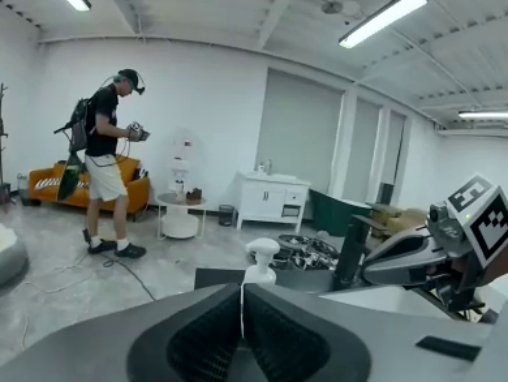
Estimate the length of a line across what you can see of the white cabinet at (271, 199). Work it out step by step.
True size: about 72.2 cm
Edges: (271, 221), (272, 173)
Apparent size = sqrt((272 - 271)^2 + (221 - 173)^2) = 48 px
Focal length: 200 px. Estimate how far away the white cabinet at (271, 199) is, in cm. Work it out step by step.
Depth = focal length * true size / apparent size = 200 * 72.2 / 48 = 300.8 cm
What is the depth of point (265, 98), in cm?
310.2
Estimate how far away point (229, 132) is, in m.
3.051
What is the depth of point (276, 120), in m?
3.204
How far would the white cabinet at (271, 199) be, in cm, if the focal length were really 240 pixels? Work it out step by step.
Depth = focal length * true size / apparent size = 240 * 72.2 / 48 = 361.0 cm
